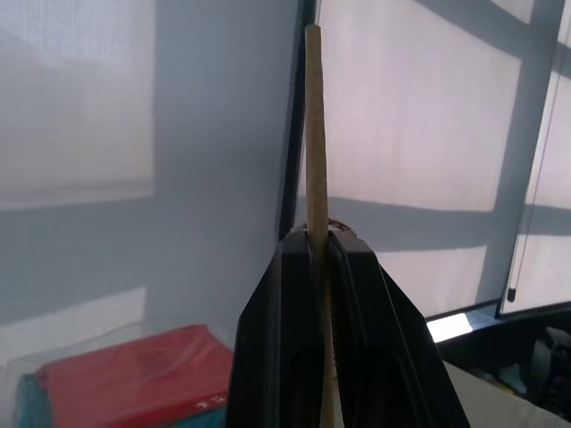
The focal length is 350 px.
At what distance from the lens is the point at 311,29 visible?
0.327ft

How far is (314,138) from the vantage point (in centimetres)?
9.5

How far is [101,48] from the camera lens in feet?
1.922

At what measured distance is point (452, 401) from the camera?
0.058 meters

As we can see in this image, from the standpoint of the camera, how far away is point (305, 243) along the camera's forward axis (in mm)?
84

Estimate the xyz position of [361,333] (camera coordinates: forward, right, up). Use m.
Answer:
(0.062, 0.013, -0.020)

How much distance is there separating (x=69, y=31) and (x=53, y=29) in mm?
22

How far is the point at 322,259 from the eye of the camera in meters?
0.091

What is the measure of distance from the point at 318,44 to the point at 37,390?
1.571 ft

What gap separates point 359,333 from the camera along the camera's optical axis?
0.062 meters

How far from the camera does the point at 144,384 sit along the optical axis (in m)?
0.404

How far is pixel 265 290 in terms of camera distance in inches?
2.78

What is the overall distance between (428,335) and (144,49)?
70.1 centimetres

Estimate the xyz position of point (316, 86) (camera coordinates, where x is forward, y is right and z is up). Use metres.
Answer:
(0.098, 0.009, 0.037)

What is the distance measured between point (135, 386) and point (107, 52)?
1.734 feet

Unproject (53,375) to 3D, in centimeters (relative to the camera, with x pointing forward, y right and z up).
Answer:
(40.7, -27.0, -18.5)
